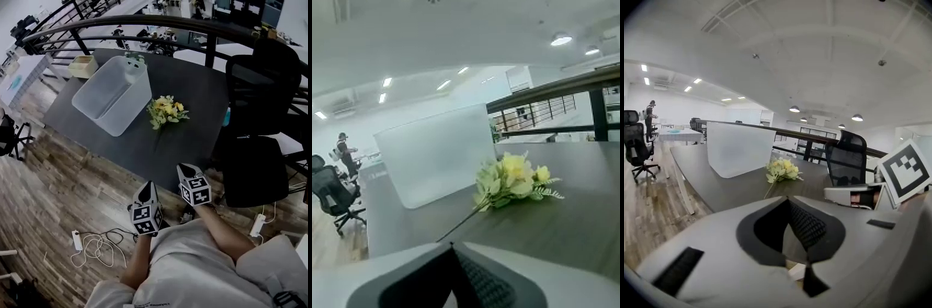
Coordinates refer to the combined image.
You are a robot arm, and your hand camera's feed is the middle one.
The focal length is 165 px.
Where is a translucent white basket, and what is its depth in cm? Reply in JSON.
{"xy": [430, 151], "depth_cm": 44.3}
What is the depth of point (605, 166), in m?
0.339
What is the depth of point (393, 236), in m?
0.350
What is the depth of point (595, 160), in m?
0.387
